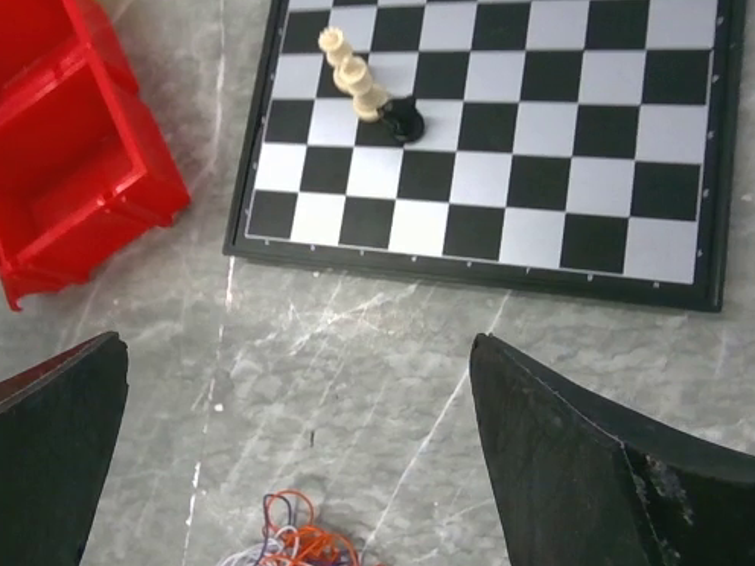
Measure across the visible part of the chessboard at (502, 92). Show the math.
True size ≈ 31.4 cm
Opposite edges: (259, 74), (735, 111)
Size in pixels = √((735 − 259)² + (111 − 74)²) = 477 px
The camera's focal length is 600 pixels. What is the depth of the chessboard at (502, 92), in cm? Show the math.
Distance from the camera = focal length × true size ÷ size in pixels = 600 × 31.4 ÷ 477 = 39.5 cm
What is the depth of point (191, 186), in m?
0.483
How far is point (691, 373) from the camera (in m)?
0.346
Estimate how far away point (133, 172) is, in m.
0.406
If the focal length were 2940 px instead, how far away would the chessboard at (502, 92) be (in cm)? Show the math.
Distance from the camera = focal length × true size ÷ size in pixels = 2940 × 31.4 ÷ 477 = 193.5 cm
